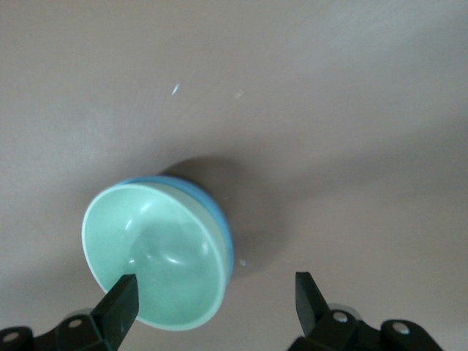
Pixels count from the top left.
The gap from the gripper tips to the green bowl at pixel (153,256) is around 0.127 metres.
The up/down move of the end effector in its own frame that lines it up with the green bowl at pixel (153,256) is 0.029 metres down.
